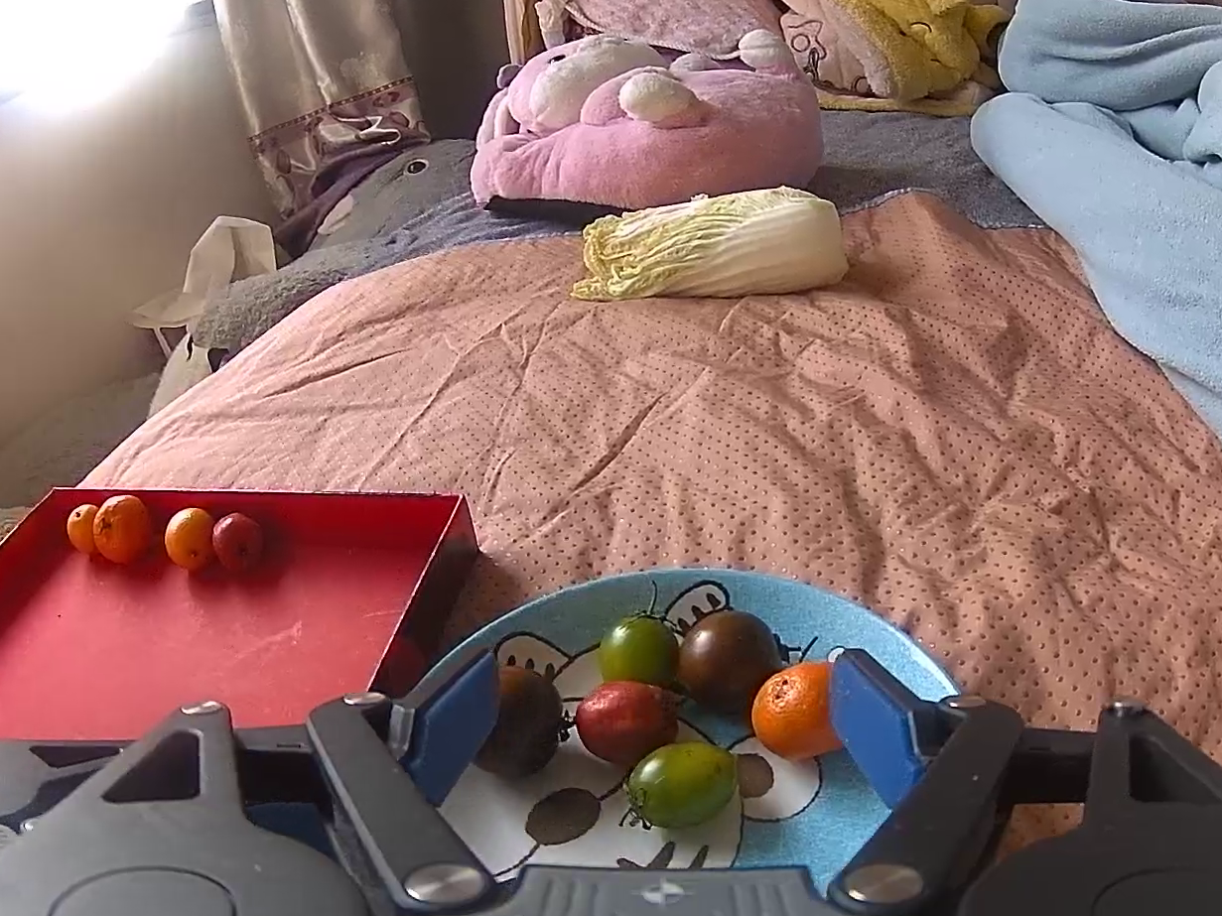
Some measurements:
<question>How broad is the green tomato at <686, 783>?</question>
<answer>Roughly 3.5 cm</answer>
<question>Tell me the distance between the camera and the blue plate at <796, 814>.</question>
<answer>Roughly 22.9 cm</answer>
